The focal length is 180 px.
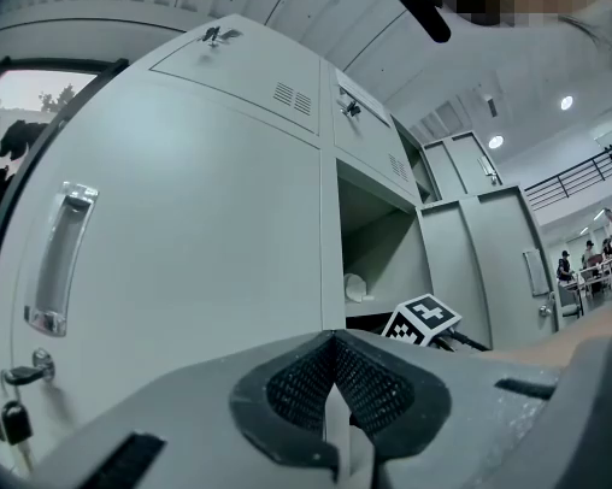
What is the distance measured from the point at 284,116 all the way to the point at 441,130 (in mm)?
5514

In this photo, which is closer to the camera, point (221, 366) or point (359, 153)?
point (221, 366)

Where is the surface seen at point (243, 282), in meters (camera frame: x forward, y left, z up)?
(0.144, 0.050, -0.030)

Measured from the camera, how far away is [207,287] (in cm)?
12.8

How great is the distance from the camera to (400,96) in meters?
1.25

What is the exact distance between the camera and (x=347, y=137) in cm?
30.8

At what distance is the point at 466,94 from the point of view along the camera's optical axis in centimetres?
241.4

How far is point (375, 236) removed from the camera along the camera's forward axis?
1.658 feet

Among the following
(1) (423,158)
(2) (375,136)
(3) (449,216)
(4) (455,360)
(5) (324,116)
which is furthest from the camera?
(1) (423,158)

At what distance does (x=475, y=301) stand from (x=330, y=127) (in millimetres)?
437

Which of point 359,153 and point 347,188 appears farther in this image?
point 347,188

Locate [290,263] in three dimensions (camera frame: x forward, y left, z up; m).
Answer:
(0.171, 0.014, -0.018)

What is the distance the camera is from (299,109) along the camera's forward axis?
26.0 centimetres

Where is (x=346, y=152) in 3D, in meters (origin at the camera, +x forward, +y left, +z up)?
(0.288, -0.067, 0.160)

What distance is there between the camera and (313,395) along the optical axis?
0.08 meters

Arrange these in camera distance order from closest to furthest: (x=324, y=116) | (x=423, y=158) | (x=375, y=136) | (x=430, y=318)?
(x=430, y=318)
(x=324, y=116)
(x=375, y=136)
(x=423, y=158)

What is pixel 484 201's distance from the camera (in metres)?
0.29

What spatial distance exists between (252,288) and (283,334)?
1.84 inches

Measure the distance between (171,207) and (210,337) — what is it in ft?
0.34

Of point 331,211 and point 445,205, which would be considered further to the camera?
point 445,205

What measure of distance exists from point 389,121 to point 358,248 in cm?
46.5

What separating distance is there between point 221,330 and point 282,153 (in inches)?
7.72

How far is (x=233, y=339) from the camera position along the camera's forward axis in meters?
0.12
